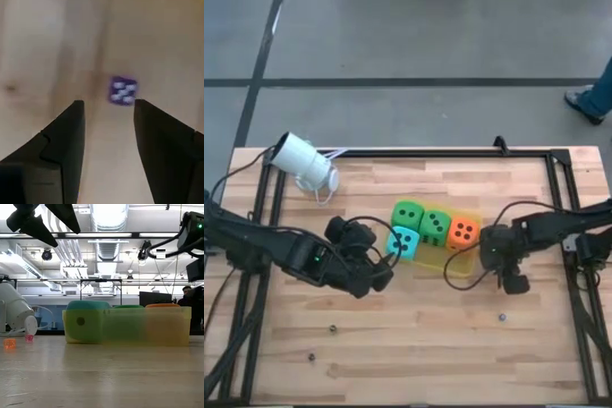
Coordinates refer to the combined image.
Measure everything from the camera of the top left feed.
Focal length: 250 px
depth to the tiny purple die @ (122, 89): 0.13 metres
